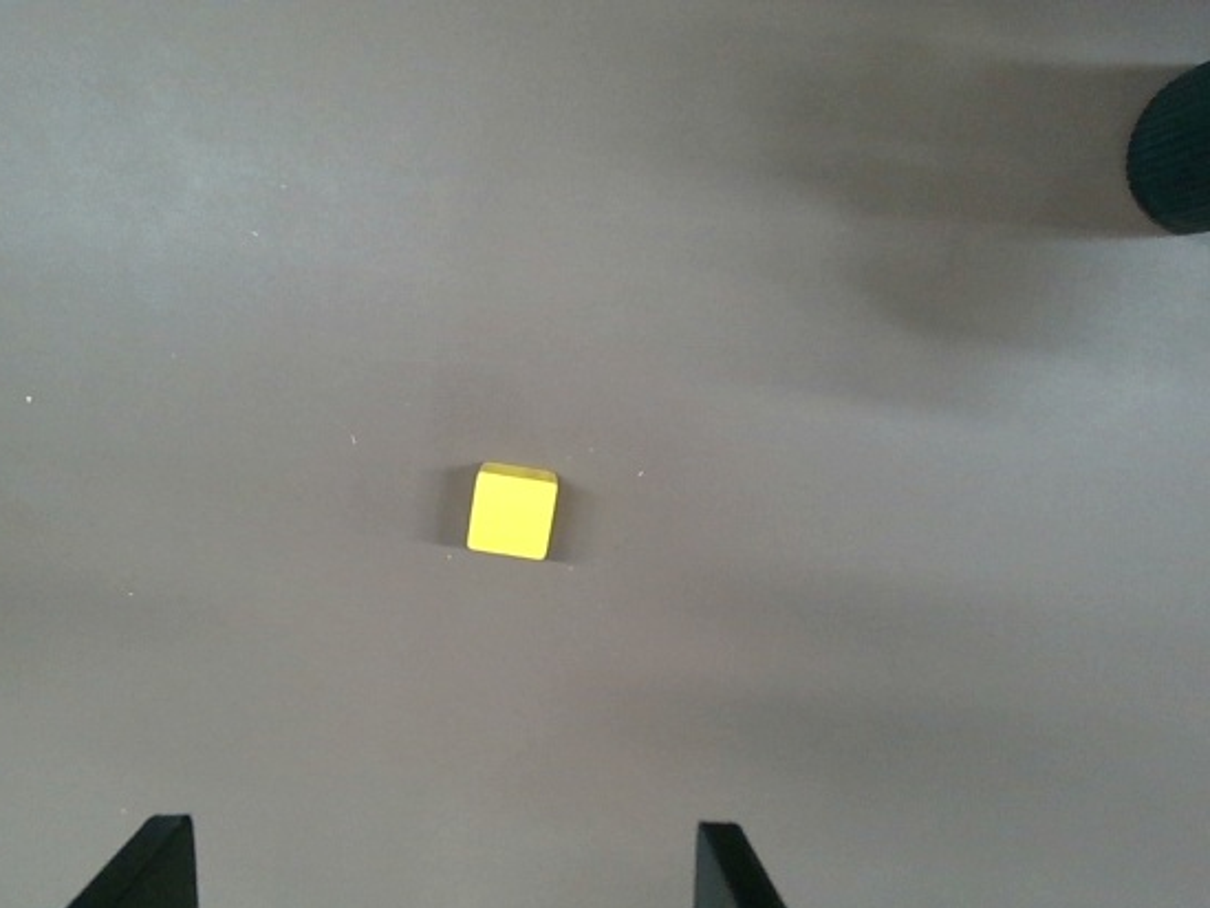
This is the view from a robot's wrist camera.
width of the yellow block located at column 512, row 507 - 49mm
